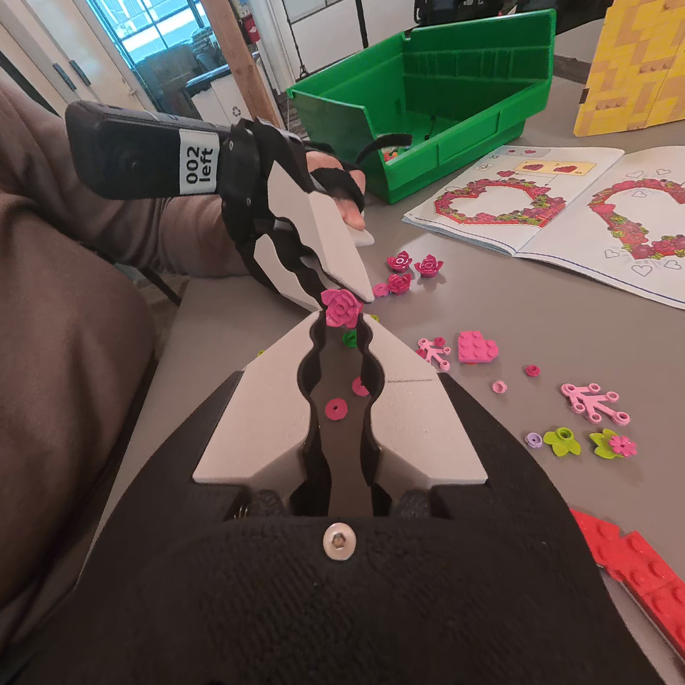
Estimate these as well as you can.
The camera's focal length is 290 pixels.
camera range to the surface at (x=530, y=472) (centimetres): 7
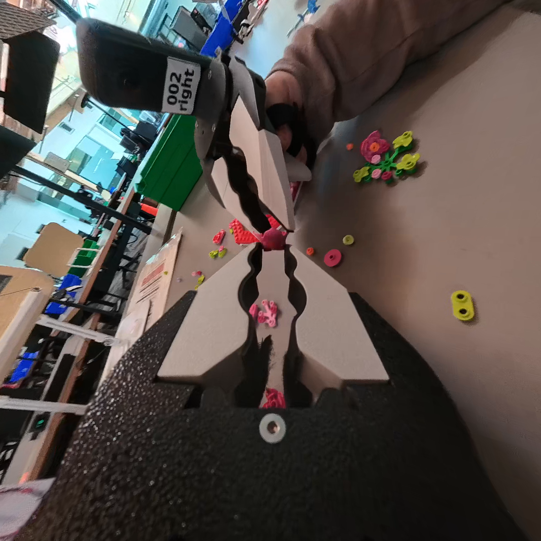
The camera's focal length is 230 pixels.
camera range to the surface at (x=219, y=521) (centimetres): 4
